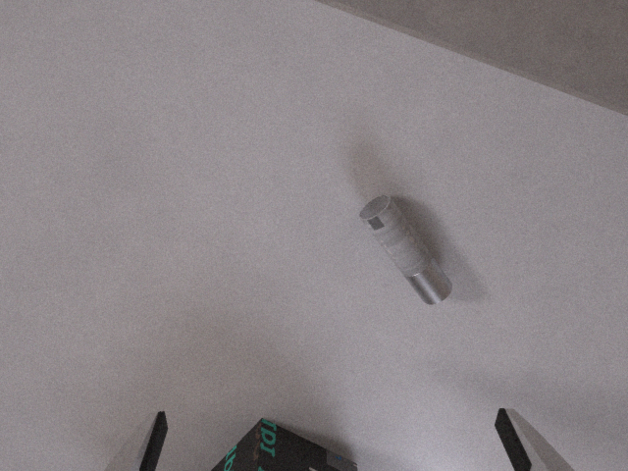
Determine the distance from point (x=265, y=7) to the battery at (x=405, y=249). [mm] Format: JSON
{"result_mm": 100}

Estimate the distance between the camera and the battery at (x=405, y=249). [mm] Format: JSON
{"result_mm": 178}

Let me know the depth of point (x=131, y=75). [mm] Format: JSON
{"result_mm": 160}

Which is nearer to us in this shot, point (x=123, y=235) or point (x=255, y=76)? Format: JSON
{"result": "point (x=255, y=76)"}

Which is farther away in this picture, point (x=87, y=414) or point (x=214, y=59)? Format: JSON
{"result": "point (x=87, y=414)"}

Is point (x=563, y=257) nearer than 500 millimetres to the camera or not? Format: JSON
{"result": true}

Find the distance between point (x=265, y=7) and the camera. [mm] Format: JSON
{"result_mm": 151}

